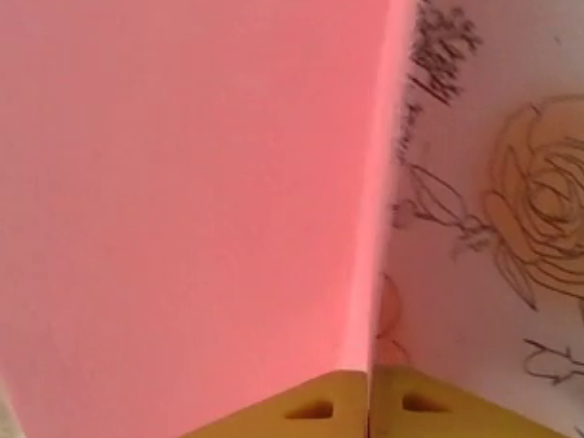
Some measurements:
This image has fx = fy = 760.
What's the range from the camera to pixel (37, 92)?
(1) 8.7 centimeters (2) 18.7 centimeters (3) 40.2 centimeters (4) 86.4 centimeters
1
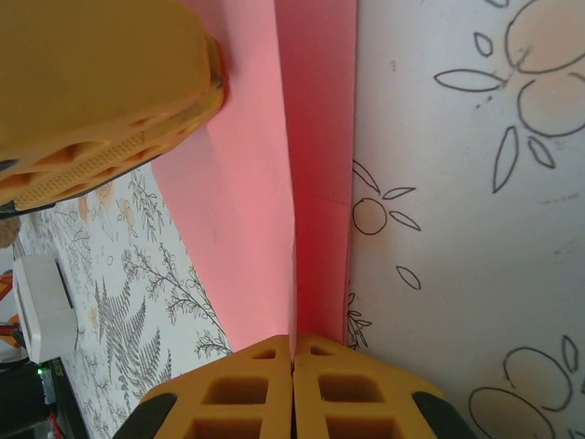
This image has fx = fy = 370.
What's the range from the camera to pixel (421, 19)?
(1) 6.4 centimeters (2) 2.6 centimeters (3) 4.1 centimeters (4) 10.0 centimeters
1
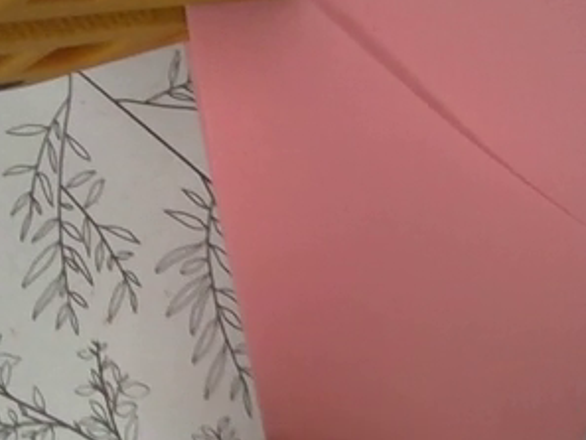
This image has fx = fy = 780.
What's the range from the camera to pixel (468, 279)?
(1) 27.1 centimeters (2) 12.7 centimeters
2
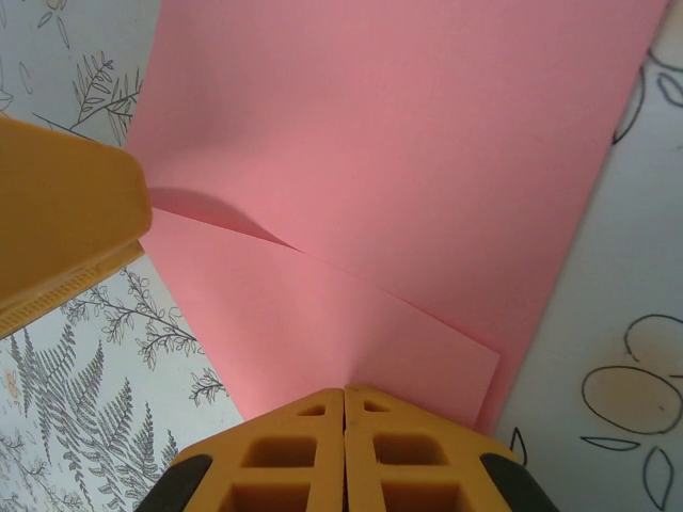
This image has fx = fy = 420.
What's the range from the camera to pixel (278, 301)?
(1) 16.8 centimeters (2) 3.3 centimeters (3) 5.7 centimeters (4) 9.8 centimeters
4
